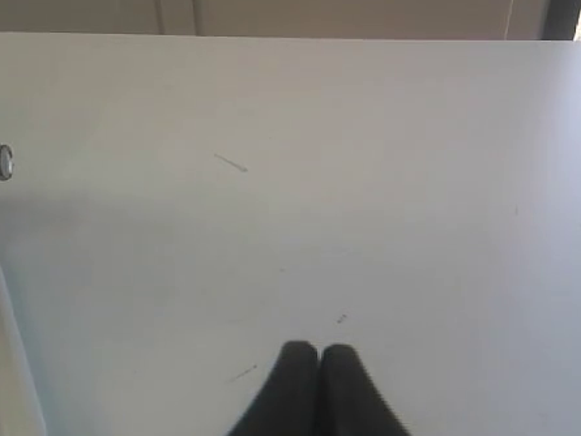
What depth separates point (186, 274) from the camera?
0.373 meters

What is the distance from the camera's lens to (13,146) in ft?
1.692

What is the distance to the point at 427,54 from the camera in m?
0.638

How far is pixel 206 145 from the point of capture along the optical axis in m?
0.502

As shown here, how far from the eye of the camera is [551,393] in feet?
0.946

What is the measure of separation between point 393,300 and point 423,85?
0.958 feet

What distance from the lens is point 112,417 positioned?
0.963 feet

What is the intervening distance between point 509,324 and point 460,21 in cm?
57.8

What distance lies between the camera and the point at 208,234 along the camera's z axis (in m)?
0.404

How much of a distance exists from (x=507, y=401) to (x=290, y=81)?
1.268 feet

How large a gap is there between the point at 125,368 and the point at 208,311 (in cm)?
5.2

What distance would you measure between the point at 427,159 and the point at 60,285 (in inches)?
10.31

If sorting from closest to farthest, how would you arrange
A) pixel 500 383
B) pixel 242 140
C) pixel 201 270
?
pixel 500 383, pixel 201 270, pixel 242 140

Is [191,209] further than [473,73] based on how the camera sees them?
No

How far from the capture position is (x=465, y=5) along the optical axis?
79.5cm

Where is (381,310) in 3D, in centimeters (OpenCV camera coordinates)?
(4.9, 4.9, 33.9)

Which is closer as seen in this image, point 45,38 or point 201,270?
point 201,270

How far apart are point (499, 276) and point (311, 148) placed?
18.9cm

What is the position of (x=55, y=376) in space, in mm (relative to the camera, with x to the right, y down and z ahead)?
(-112, 76, 315)

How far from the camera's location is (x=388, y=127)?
1.684 feet

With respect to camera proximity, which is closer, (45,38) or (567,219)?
(567,219)

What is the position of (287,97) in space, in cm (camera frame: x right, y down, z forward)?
(-0.2, -10.7, 57.0)

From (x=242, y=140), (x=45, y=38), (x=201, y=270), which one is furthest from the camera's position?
(x=45, y=38)
